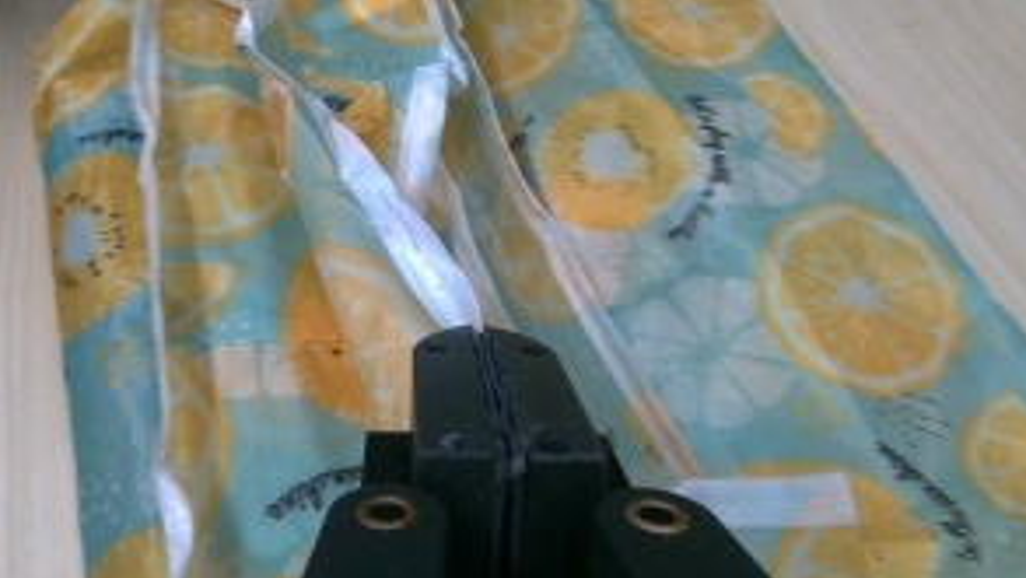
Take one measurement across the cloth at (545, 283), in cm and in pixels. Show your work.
Real size ≈ 23.9 cm
Opposite edges: (53, 232), (1024, 333)
Size in the image = √((1024 - 53)² + (333 - 232)²) = 976 px
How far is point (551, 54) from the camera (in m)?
0.250
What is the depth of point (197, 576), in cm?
10.6
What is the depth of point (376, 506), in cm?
7.2
